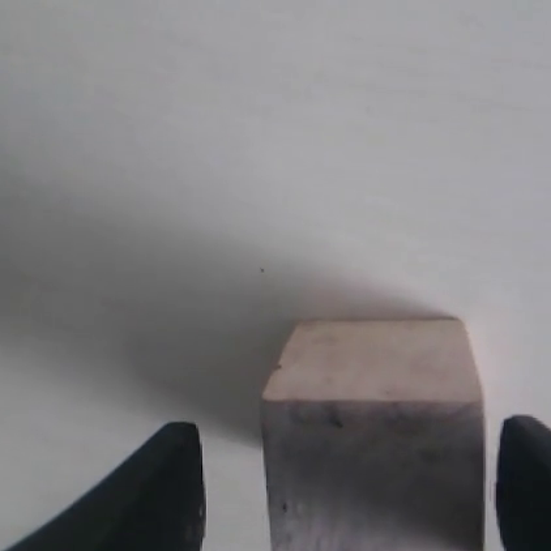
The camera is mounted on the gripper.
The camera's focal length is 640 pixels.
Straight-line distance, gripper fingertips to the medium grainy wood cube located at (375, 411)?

Roughly 1.6 cm

